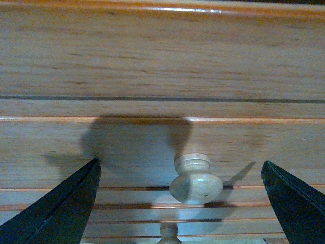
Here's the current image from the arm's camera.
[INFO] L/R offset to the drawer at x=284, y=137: 48 millimeters right
